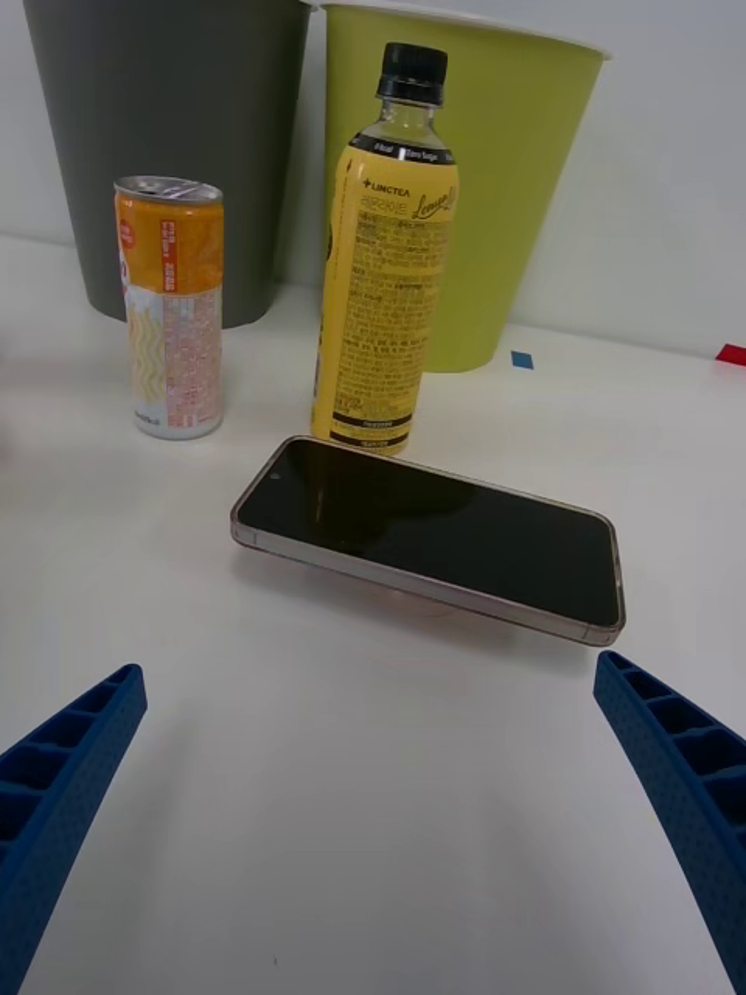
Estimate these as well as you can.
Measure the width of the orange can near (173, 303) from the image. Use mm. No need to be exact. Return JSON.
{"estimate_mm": 49}
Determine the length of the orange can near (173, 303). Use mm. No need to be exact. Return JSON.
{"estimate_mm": 139}
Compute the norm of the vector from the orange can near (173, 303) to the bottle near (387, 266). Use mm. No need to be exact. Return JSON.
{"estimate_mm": 111}
